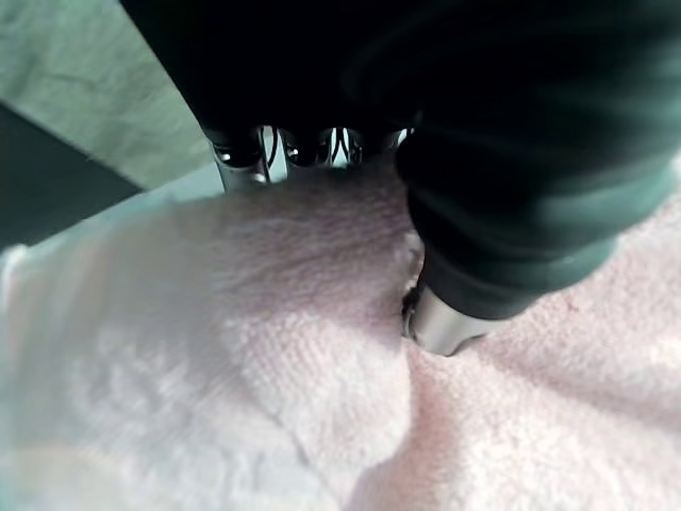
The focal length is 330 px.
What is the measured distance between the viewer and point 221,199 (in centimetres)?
14.8

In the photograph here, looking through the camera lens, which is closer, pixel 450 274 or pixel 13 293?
pixel 450 274

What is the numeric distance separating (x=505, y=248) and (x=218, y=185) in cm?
14.1

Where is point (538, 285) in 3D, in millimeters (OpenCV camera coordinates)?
(38, 2, 66)

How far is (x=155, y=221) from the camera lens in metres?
0.16

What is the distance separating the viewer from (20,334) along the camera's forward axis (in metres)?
0.15

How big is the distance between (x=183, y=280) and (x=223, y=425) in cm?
6.5

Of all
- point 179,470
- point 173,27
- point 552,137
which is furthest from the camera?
point 179,470

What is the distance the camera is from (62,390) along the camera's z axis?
0.15 meters

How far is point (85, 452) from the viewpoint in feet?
0.47

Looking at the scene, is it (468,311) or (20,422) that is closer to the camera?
(468,311)

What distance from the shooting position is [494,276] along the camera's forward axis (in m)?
0.07

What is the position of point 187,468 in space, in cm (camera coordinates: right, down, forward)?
(-6.5, 7.9, 13.6)

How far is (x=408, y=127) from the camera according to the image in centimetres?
6.7

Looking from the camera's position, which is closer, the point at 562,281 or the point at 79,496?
the point at 562,281

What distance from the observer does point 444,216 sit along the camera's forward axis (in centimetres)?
6.6

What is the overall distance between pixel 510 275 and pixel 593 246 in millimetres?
15

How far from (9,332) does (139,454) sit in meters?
0.09

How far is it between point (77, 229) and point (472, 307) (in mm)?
201

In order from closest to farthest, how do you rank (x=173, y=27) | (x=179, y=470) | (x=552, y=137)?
(x=552, y=137)
(x=173, y=27)
(x=179, y=470)

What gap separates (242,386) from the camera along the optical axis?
12.8 centimetres

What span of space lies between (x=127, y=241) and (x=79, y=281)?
2.9 cm

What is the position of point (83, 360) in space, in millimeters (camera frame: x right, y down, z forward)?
(-120, 39, 152)
